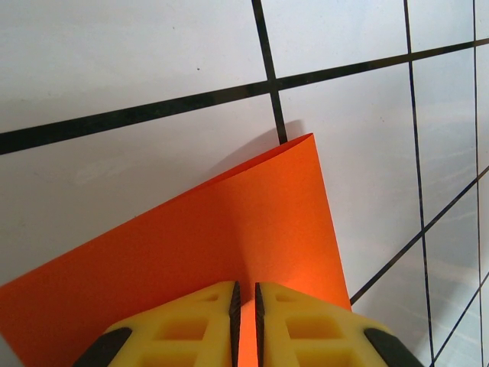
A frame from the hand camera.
- the move, not forward, that aims the claw at the orange sheet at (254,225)? (in mm) Answer in JSON. Use signs: + is right and up.
- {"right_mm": 2, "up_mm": 19}
